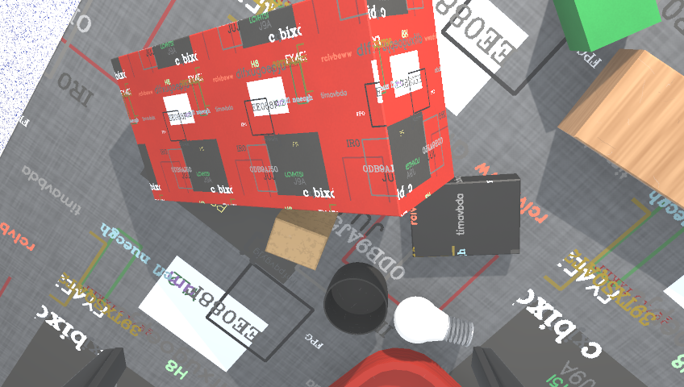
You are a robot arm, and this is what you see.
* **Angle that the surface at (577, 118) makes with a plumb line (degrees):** 0
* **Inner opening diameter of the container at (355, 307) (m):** 0.039
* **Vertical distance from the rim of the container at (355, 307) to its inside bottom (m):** 0.021
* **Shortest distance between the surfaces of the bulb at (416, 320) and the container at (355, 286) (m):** 0.006
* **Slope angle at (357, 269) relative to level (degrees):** 87
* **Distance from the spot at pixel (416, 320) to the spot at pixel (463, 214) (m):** 0.073
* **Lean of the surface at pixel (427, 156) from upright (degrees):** 29
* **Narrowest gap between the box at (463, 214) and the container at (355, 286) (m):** 0.027
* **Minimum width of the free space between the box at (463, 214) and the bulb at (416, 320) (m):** 0.029
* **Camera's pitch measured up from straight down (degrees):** 20
